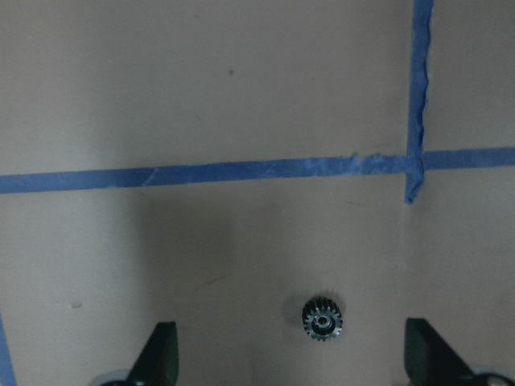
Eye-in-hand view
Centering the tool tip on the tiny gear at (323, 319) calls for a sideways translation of 1 in right.
